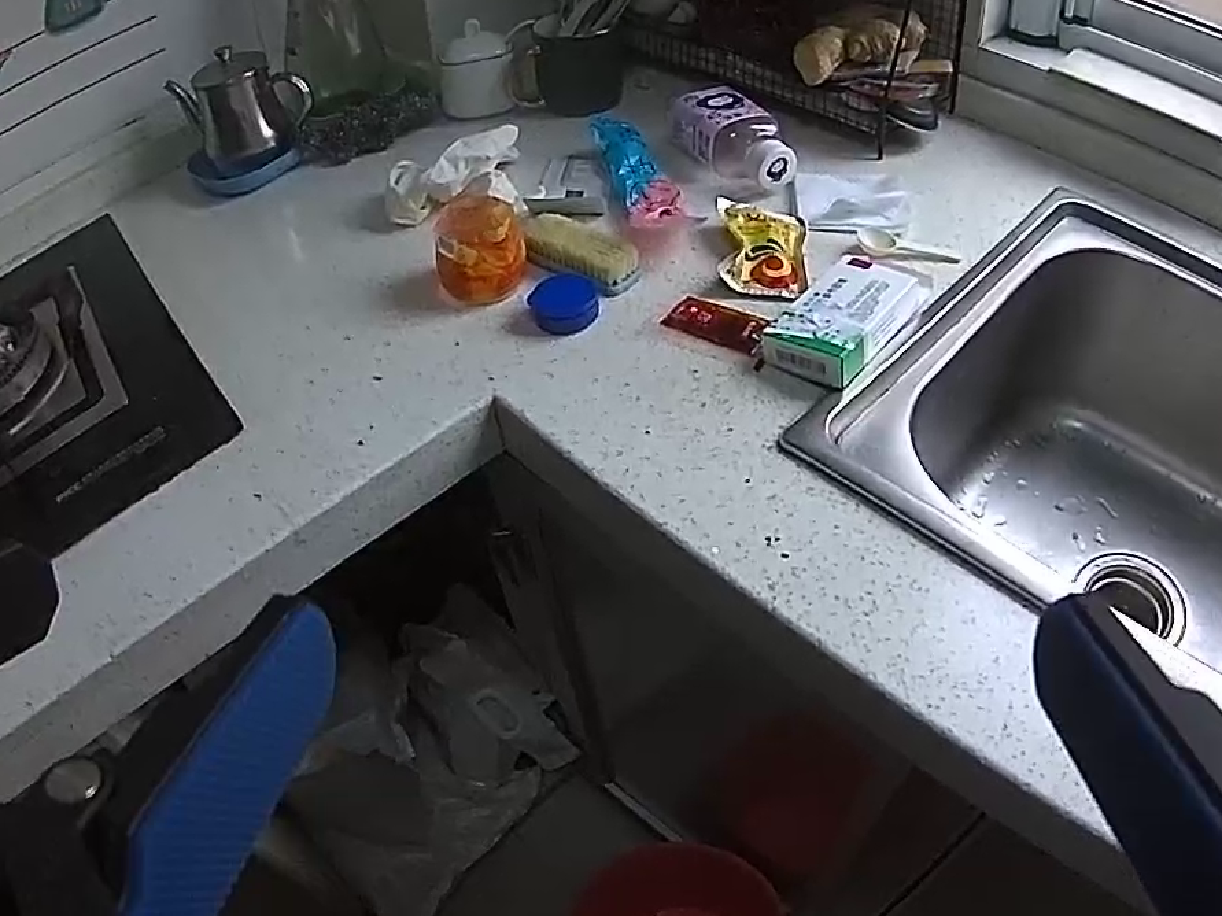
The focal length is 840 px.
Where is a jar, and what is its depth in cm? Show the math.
Pixel: (475, 232)
Edges: (480, 194), (480, 303)
Size in pixels = 303 − 194 = 109 px
Real size ≈ 7.6 cm
Depth = focal length × real size / size in pixels = 840 × 7.6 / 109 = 58.6 cm
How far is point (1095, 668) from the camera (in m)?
0.09
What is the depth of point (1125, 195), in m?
0.68
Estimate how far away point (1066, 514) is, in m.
0.65
